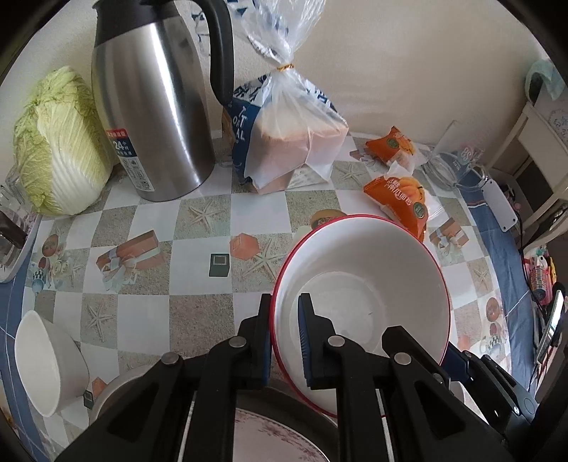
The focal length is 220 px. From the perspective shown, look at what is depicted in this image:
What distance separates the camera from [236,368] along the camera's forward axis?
67 millimetres

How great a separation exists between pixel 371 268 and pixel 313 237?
0.212 ft

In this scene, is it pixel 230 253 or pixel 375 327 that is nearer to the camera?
pixel 375 327

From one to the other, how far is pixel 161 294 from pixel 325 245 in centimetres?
16.6

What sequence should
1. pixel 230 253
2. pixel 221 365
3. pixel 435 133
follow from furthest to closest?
pixel 435 133 → pixel 230 253 → pixel 221 365

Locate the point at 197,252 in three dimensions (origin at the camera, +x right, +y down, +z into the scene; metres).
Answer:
(-0.089, 0.008, 0.214)

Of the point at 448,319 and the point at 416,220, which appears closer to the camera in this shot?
the point at 448,319

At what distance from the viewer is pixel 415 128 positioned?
1.104 ft

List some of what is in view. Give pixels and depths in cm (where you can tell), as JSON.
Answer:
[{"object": "white bowl", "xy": [46, 359]}, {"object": "red-rimmed bowl", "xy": [372, 283], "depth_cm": 15.7}]

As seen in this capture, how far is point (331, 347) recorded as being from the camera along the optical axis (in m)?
0.073

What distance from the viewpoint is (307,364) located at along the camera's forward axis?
72 mm

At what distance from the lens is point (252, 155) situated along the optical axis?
0.190 meters

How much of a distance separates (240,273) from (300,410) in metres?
0.136

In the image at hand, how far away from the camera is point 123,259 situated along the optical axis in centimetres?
20.0

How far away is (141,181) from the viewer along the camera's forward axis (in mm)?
208

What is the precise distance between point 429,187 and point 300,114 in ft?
0.876

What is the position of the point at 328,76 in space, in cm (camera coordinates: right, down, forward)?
(6.8, -25.2, 25.2)

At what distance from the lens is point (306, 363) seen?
7.3cm
